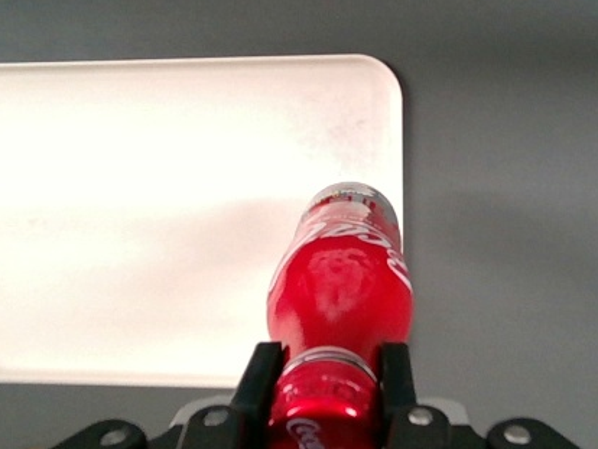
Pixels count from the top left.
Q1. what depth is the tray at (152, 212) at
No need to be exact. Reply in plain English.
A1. From the lens, the tray at (152, 212) is about 46cm away.

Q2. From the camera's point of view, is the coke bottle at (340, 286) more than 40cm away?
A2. No

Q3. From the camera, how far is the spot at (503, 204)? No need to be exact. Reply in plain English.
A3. The spot at (503, 204) lies at roughly 41cm from the camera.

